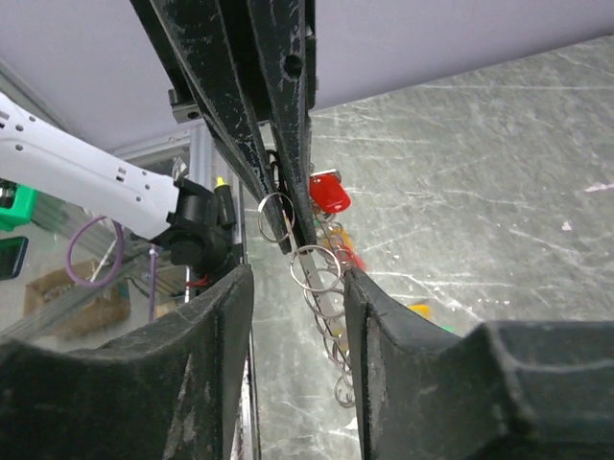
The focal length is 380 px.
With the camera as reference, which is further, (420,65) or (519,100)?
(420,65)

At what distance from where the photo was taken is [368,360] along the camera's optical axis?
9.6cm

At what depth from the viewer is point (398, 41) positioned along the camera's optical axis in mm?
625

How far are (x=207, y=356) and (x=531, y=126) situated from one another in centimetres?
63.5

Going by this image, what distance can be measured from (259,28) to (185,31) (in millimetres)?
26

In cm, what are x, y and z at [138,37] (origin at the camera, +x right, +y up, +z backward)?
(-26.6, 28.7, -56.5)

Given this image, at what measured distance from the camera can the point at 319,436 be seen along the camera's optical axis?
0.427 metres

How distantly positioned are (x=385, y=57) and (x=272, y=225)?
57.4 centimetres

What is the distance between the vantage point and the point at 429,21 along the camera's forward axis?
0.604 m

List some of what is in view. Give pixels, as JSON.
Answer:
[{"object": "keyring", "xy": [322, 278]}, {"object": "red tag", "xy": [330, 195]}]

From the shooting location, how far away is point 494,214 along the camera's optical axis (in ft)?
1.697

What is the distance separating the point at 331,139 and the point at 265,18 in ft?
1.693

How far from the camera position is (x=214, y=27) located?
0.433 ft

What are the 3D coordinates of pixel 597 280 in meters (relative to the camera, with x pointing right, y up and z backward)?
(0.341, -0.064, -0.449)

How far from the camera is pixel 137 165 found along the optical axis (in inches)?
28.77

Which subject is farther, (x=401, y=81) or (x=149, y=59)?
(x=401, y=81)

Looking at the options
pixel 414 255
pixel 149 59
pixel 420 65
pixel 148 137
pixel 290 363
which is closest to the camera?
pixel 290 363

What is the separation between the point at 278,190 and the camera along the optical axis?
0.170 m
